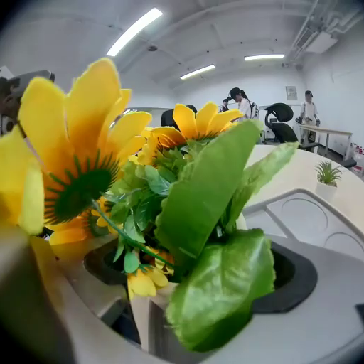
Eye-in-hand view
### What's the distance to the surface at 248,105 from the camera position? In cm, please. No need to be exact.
138 centimeters

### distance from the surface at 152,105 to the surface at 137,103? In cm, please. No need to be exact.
72 centimeters

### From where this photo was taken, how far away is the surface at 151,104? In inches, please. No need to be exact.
147 inches

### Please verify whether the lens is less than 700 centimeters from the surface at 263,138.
Yes

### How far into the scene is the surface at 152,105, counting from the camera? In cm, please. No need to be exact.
376 centimeters

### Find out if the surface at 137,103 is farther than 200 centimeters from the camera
Yes

